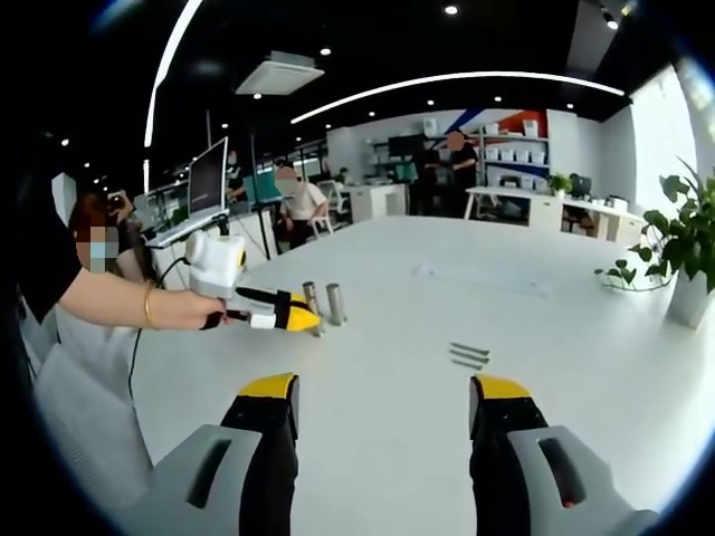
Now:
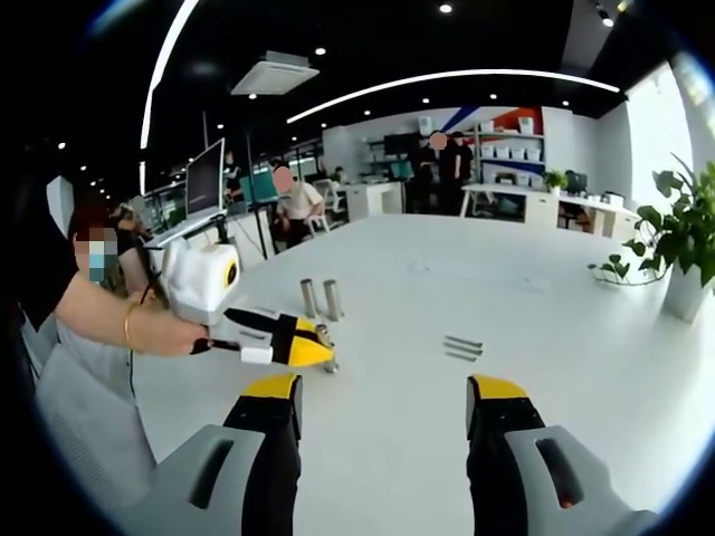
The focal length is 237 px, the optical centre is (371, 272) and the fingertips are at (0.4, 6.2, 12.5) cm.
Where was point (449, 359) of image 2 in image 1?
[455, 366]
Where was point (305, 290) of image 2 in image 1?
[307, 293]
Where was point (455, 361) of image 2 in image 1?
[460, 368]
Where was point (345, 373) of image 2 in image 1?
[345, 374]
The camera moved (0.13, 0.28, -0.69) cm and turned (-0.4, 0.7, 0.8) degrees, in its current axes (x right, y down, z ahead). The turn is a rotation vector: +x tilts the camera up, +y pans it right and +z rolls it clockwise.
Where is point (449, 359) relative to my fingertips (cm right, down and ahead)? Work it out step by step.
Same point in image 1: (455, 366)
Lens distortion: small
Corrected for the turn = (455, 366) rotated by (0.4, -0.7, -0.8) degrees = (453, 363)
Disparity in x = 453 - 449 = 4 px, too small to triangulate
Depth by eye ≈ 26.9 cm
Right of the camera ≈ 9.7 cm
Down from the camera ≈ 10.8 cm
From the fingertips = (right, down, depth) - fingertips = (9.7, 10.8, 26.9) - (0.4, 6.2, 12.5) = (9.3, 4.6, 14.4) cm
Between the fingers? no
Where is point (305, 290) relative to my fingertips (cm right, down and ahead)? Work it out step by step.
Same point in image 1: (307, 293)
Lens distortion: small
Corrected for the turn = (307, 293) rotated by (0.4, -0.7, -0.8) degrees = (304, 292)
Disparity in y = 292 - 290 = 2 px, too small to triangulate
Depth by eye ≈ 36.4 cm
Right of the camera ≈ -10.5 cm
Down from the camera ≈ 2.9 cm
From the fingertips = (right, down, depth) - fingertips = (-10.5, 2.9, 36.4) - (0.4, 6.2, 12.5) = (-10.9, -3.3, 23.9) cm
Between the fingers? no
